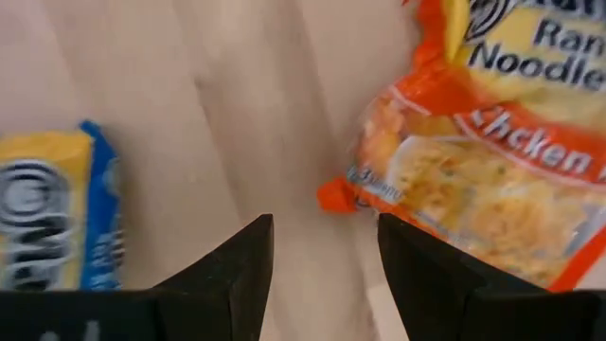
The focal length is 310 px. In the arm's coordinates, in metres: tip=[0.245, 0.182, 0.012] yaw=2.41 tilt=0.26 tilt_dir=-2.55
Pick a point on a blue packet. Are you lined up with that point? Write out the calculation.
Blue packet: pixel (52, 223)
Spot straight below the gripper: (322, 211)
Gap right in the image ≈ -0.093 m
Gap up in the image ≈ 0.001 m
Image right, in the arm's axes = (cos(yaw), sin(yaw)) = (cos(2.41), sin(2.41)) = (-0.744, 0.668)
Image up, in the arm's axes = (-sin(yaw), cos(yaw)) = (-0.668, -0.744)
Move = gap right * image right + gap up * image up = -0.093 * (-0.744, 0.668) + 0.001 * (-0.668, -0.744) = (0.069, -0.063) m
New position = tip + move = (0.245, 0.182) + (0.069, -0.063) = (0.314, 0.119) m
Length of the move = sqrt(0.069^2 + (-0.063)^2) = 0.093 m
Lined up (within 0.02 m)? 0.093 >= 0.02, so no
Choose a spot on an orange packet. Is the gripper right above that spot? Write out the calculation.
Orange packet: pixel (492, 152)
Spot straight below the gripper: (322, 211)
Gap right in the image ≈ 0.062 m
Gap up in the image ≈ 0.025 m
Image right, in the arm's axes = (cos(yaw), sin(yaw)) = (cos(2.41), sin(2.41)) = (-0.744, 0.668)
Image up, in the arm's axes = (-sin(yaw), cos(yaw)) = (-0.668, -0.744)
Move = gap right * image right + gap up * image up = 0.062 * (-0.744, 0.668) + 0.025 * (-0.668, -0.744) = (-0.063, 0.023) m
New position = tip + move = (0.245, 0.182) + (-0.063, 0.023) = (0.182, 0.205) m
Length of the move = sqrt((-0.063)^2 + 0.023^2) = 0.067 m
Lined up (within 0.02 m)? 0.067 >= 0.02, so no
